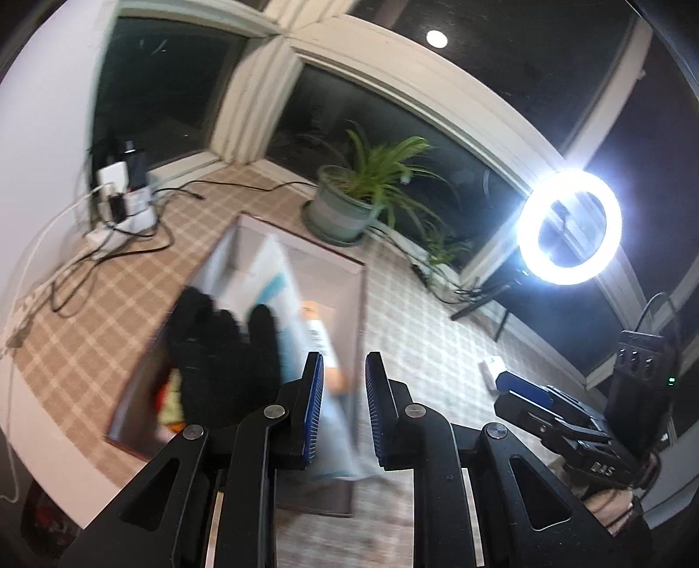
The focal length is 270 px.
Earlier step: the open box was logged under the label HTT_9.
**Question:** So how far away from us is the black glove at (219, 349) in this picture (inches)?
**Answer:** 8.0

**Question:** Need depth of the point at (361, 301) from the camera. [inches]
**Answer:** 12.4

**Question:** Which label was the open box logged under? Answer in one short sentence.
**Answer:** The open box was logged under the label HTT_9.

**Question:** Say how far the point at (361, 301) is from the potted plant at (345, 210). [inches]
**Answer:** 9.4

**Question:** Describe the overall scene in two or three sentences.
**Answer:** A gripper's two dark jaws reach over an open box on a surface with a checked covering, beside windows that look out on darkness. The box holds a black glove and some other items, and a leafy potted plant stands behind it. A lit lamp on a stand and a second dark gripper are on the right, while cables and plugs are on the left.

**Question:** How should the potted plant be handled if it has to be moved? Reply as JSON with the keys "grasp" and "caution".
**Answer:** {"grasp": "hold the pot by its sides and keep it upright", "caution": "avoid pulling the leaves or catching the nearby cables"}

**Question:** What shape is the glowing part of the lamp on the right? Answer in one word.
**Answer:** Ring

